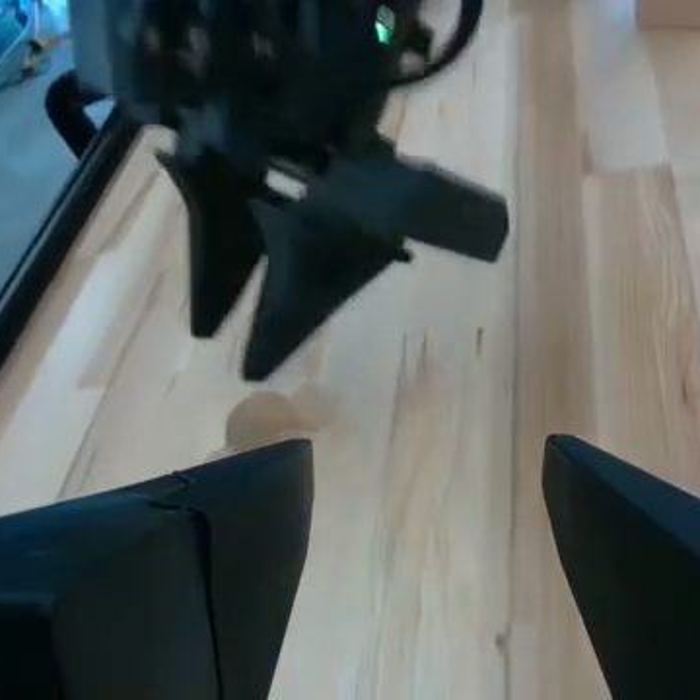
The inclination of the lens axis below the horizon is 47°.
